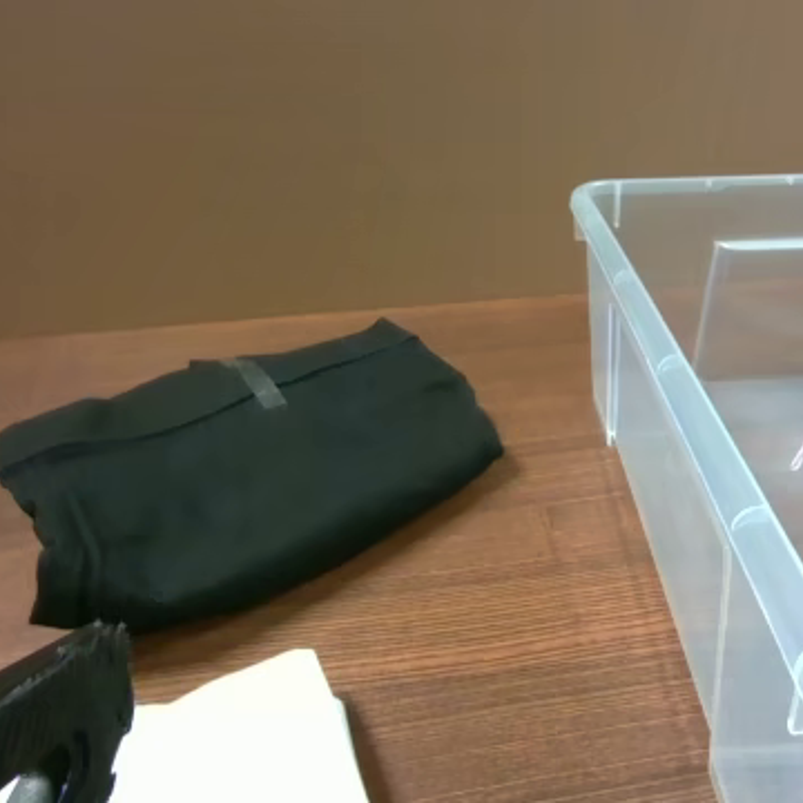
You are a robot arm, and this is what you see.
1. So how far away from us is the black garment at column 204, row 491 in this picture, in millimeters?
It's about 344 mm away.
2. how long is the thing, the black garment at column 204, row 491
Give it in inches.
I make the black garment at column 204, row 491 about 8.7 in.
